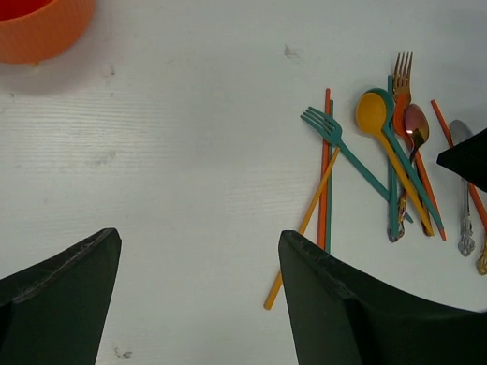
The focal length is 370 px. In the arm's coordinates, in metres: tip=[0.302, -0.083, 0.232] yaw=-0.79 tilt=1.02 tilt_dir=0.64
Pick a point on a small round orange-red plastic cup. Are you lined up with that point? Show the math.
Small round orange-red plastic cup: at (30, 21)
Going straight down, the gripper lands at: (159, 238)
Error right in the image ~ -0.106 m
Error up in the image ~ 0.160 m
Image right, in the arm's axes = (cos(yaw), sin(yaw)) = (cos(-0.79), sin(-0.79)) = (0.704, -0.710)
Image up, in the arm's axes = (-sin(yaw), cos(yaw)) = (0.710, 0.704)
Move = error right * image right + error up * image up = -0.106 * (0.704, -0.710) + 0.160 * (0.710, 0.704) = (0.039, 0.188) m
New position = tip + move = (0.302, -0.083) + (0.039, 0.188) = (0.341, 0.105) m
Length of the move = sqrt(0.039**2 + 0.188**2) = 0.192 m
Lined up (within 0.02 m)? 0.192 >= 0.02, so no
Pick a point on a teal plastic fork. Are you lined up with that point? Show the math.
Teal plastic fork: at (329, 125)
Going straight down, the gripper lands at: (159, 238)
Error right in the image ~ 0.178 m
Error up in the image ~ 0.121 m
Image right, in the arm's axes = (cos(yaw), sin(yaw)) = (cos(-0.79), sin(-0.79)) = (0.704, -0.710)
Image up, in the arm's axes = (-sin(yaw), cos(yaw)) = (0.710, 0.704)
Move = error right * image right + error up * image up = 0.178 * (0.704, -0.710) + 0.121 * (0.710, 0.704) = (0.211, -0.041) m
New position = tip + move = (0.302, -0.083) + (0.211, -0.041) = (0.513, -0.124) m
Length of the move = sqrt(0.211**2 + (-0.041)**2) = 0.215 m
Lined up (within 0.02 m)? 0.215 >= 0.02, so no
